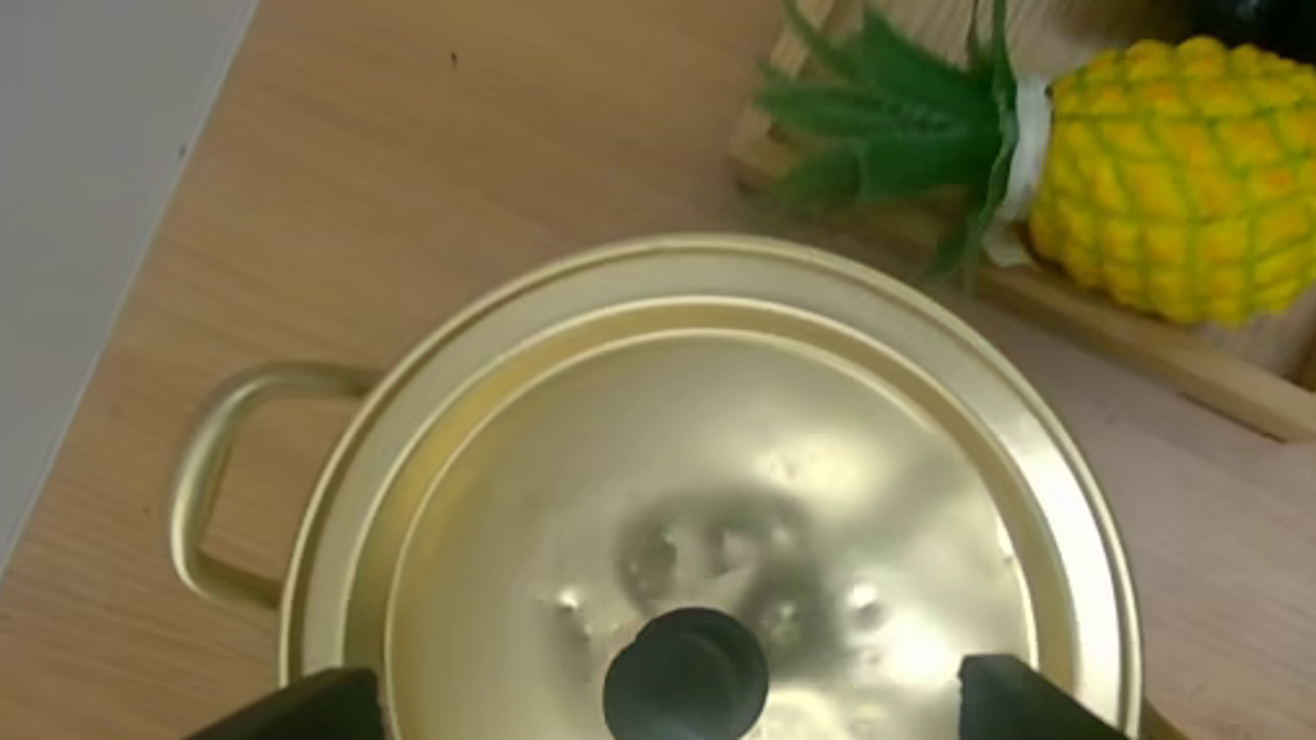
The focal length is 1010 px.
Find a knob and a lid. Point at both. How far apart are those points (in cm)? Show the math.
Knob: pixel (686, 684), depth ≈ 17.2 cm
Lid: pixel (722, 479), depth ≈ 19.9 cm
Gap in the image plane ≈ 3.5 cm
Depth gap = 19.9 - 17.2 = 2.7 cm
Straight-line distance = √(gap in the image plane² + depth gap²) = √(3.5² + 2.7²) = 4.4 cm
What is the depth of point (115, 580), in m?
0.29
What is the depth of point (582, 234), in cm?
27.6
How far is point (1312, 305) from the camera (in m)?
0.25
